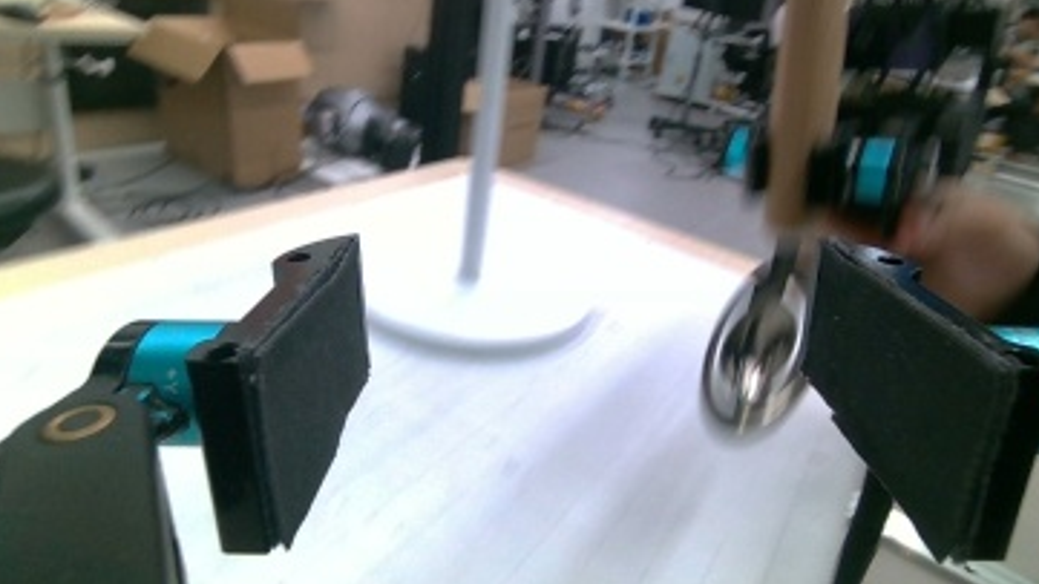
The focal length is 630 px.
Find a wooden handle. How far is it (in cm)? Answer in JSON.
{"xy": [801, 105], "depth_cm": 19.9}
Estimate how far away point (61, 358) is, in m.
0.38
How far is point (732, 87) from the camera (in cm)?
385.7
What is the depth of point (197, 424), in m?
0.07
